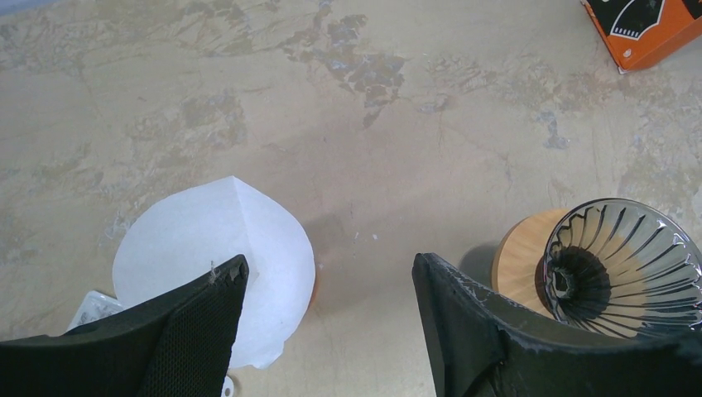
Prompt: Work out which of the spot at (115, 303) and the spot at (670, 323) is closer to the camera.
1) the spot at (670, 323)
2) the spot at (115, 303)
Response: 1) the spot at (670, 323)

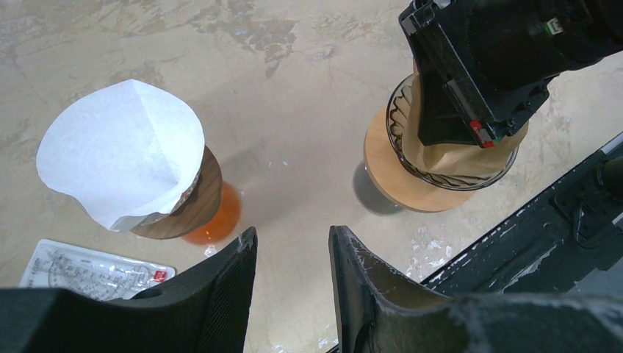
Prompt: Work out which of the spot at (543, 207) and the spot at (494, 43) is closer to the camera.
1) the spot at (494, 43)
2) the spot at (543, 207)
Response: 1) the spot at (494, 43)

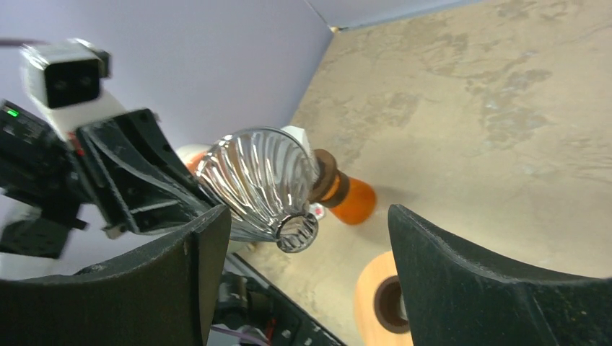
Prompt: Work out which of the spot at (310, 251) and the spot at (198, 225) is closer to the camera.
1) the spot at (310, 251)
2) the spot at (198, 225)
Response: 2) the spot at (198, 225)

